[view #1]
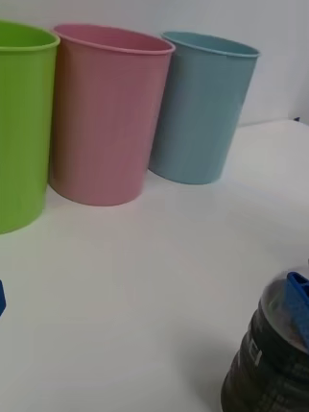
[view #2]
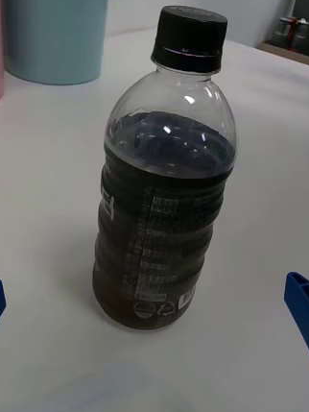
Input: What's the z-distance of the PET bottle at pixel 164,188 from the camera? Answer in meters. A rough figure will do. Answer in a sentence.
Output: I'd estimate 0.17 m.
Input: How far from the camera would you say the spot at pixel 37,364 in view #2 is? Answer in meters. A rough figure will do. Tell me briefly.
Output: 0.21 m from the camera.
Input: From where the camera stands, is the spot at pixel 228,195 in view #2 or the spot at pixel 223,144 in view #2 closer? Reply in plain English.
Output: The spot at pixel 223,144 in view #2, by the look of it.
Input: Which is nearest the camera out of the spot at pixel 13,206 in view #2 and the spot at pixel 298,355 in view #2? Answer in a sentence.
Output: That's the spot at pixel 298,355 in view #2.
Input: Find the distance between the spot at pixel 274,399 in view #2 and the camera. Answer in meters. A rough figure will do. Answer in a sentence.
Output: It's about 0.22 m away.
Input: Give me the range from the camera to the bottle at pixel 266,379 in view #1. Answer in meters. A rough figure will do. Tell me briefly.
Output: 0.27 m.
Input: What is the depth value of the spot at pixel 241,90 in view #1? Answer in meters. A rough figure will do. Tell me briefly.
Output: About 0.58 m.
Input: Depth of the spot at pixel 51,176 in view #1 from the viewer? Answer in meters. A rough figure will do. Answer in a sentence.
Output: I'd estimate 0.56 m.
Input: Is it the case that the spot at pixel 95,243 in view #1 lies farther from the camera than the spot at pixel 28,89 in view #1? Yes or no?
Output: yes
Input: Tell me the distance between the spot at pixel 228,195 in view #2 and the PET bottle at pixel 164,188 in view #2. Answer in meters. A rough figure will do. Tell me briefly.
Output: Roughly 0.22 m.
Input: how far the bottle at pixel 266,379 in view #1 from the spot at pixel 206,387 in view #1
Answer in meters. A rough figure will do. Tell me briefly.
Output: Roughly 0.09 m in a straight line.
